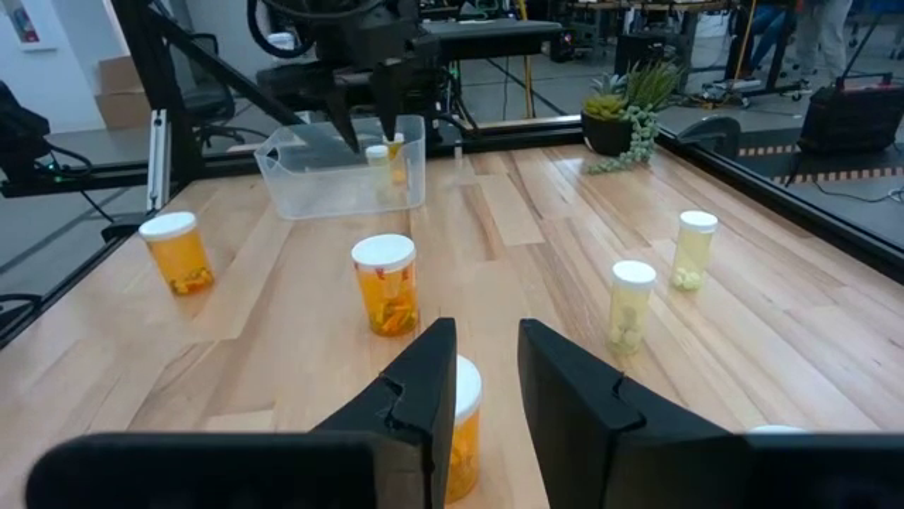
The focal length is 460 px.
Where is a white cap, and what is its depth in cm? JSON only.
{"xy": [384, 252], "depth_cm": 32.4}
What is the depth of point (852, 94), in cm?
298.7
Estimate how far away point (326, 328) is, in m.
0.361
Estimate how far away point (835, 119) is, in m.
3.067
